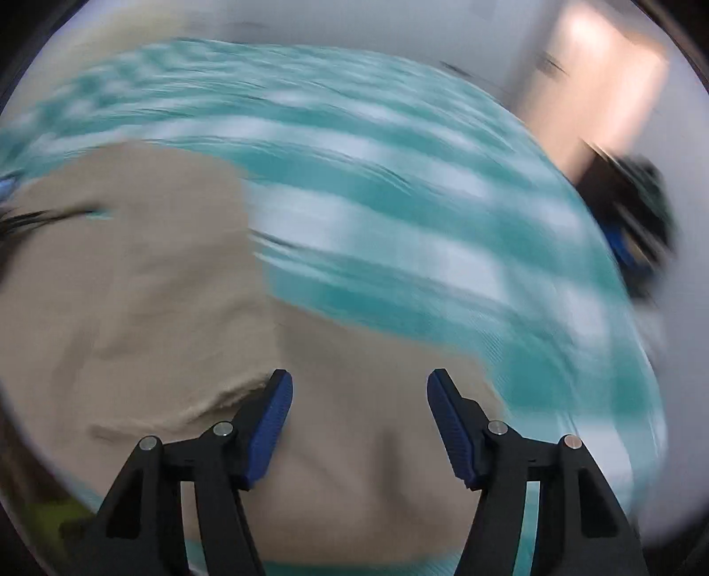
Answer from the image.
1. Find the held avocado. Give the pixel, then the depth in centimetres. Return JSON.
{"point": null, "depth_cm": null}
2. What distance is the spot at [483, 232] from the camera at (centimetres)? Return JSON.
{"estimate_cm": 27.6}
3. What's the distance from my viewpoint to the tan pants seen at [155, 288] (centimetres)? Return JSON.
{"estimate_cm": 16.3}
